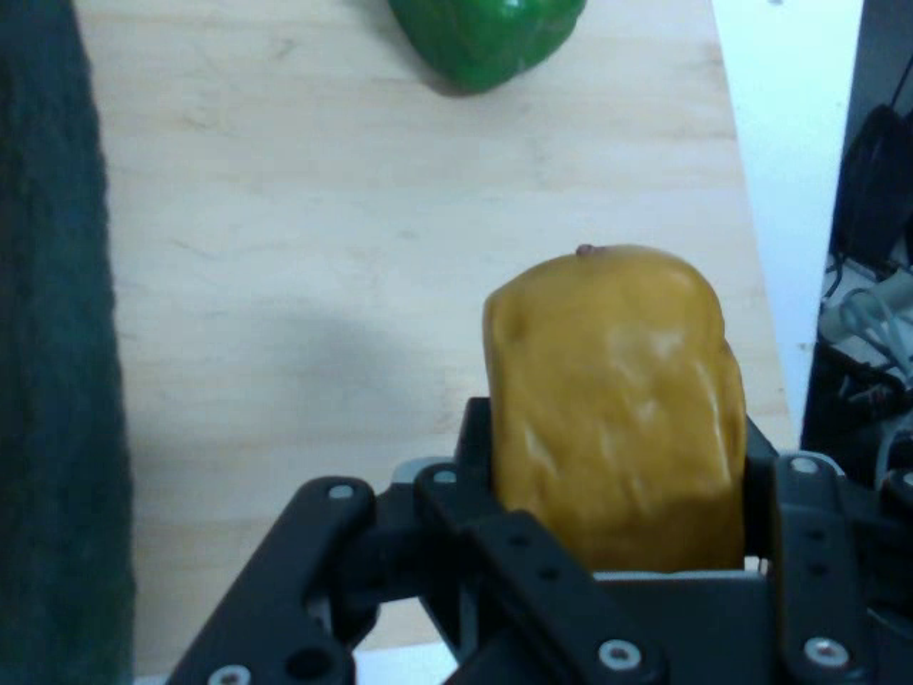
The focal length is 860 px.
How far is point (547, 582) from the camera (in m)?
0.108
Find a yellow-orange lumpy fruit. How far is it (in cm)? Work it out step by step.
Location: (616, 406)
Edge pixels: (490, 415), (745, 403)
Apparent size = sqrt((745 - 490)^2 + (415 - 403)^2) = 255 px
True size: about 4.7 cm
Distance = focal length * true size / apparent size = 860 * 4.7 / 255 = 15.9 cm
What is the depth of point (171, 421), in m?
0.292
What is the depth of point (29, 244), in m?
0.261
